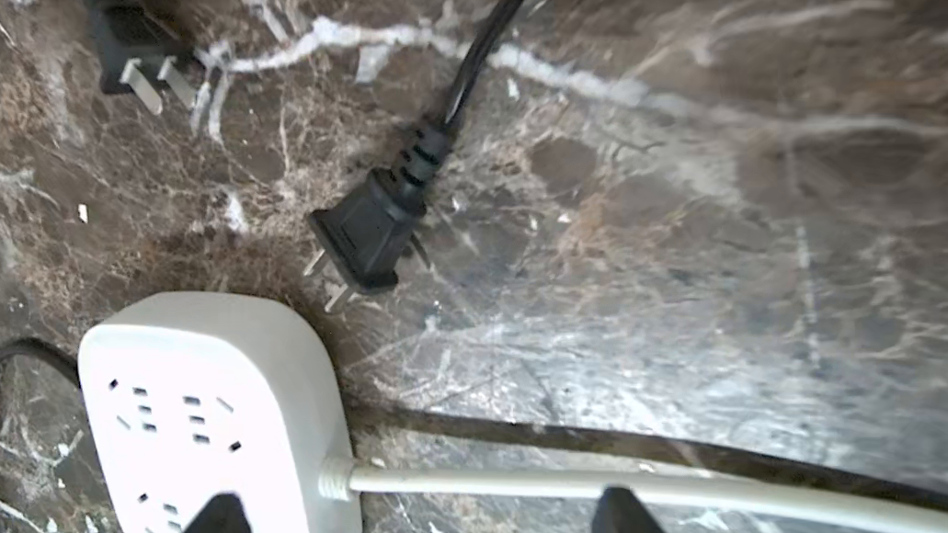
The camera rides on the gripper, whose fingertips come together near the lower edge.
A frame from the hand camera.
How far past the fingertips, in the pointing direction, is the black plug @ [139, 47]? approximately 11.7 cm
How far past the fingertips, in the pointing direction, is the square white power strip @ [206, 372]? approximately 7.9 cm
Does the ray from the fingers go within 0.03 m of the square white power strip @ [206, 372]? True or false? false
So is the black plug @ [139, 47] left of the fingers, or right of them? left
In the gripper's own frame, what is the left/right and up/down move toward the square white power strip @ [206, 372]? left: 6.6 cm / down: 4.5 cm
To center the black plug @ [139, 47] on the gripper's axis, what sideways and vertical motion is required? left: 8.5 cm / up: 3.8 cm
